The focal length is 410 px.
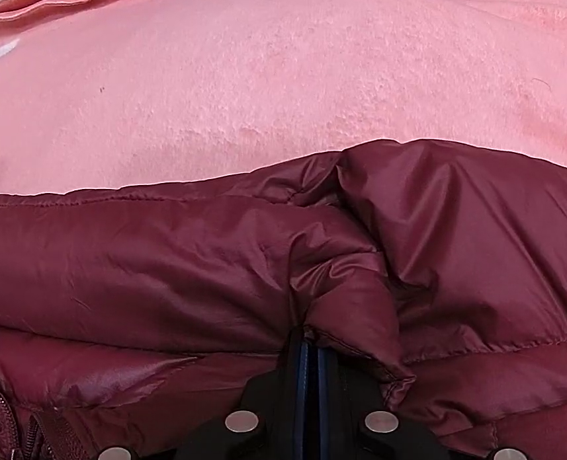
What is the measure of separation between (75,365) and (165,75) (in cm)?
14.9

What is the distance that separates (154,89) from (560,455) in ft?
0.712

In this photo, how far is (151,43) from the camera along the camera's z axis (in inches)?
8.73

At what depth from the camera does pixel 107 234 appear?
4.82 inches

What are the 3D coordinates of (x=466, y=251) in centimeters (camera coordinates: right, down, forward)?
(4.8, 0.6, 10.0)

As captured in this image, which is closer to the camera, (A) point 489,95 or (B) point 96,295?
(B) point 96,295

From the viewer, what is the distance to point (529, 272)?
97 millimetres

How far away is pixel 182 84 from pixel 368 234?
129mm

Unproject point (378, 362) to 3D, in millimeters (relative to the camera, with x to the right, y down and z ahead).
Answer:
(22, 32, 93)

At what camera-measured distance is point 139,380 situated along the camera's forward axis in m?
0.111

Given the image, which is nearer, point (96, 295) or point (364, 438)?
point (364, 438)

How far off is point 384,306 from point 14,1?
414 mm

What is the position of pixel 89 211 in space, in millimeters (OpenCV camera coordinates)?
(-67, -7, 130)

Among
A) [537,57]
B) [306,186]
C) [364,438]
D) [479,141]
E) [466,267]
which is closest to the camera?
[364,438]

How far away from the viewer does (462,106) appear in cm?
16.0

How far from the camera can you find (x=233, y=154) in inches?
6.27

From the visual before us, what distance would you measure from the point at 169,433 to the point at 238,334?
0.035m

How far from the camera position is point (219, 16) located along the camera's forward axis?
0.743 feet

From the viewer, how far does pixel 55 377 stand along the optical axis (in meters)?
0.112

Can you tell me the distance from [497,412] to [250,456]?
0.058 meters

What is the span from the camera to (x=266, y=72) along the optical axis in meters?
0.183

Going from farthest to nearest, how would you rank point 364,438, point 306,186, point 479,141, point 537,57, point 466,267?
point 537,57, point 479,141, point 306,186, point 466,267, point 364,438

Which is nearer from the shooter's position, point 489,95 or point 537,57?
point 489,95
